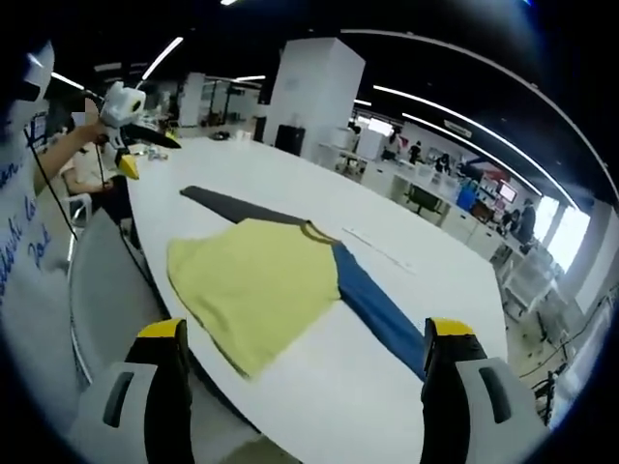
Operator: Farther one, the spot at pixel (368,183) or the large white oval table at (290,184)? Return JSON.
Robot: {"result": "spot at pixel (368,183)"}
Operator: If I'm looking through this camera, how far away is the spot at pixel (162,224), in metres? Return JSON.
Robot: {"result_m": 0.464}
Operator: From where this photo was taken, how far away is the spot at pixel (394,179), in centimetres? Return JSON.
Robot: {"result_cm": 231.2}
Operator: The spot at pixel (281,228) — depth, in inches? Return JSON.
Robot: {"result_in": 23.1}
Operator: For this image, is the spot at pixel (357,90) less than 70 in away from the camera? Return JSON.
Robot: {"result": false}
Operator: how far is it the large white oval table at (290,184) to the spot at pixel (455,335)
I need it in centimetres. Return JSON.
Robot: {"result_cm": 91.5}
